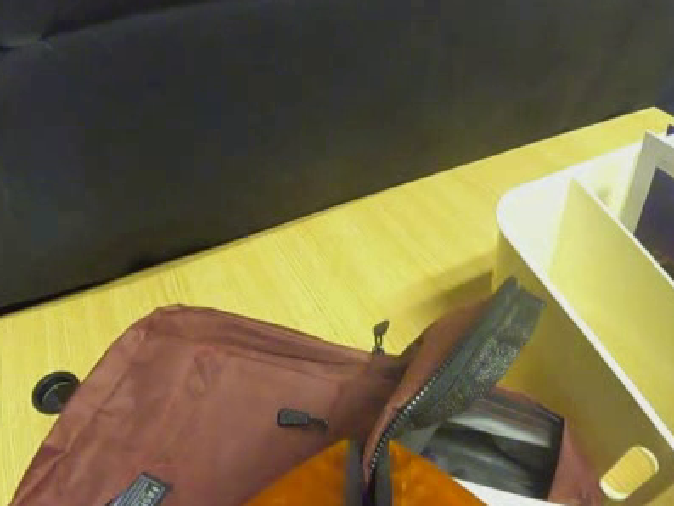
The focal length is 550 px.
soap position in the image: not in view
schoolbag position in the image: [196, 430]
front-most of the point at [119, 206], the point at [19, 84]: point at [19, 84]
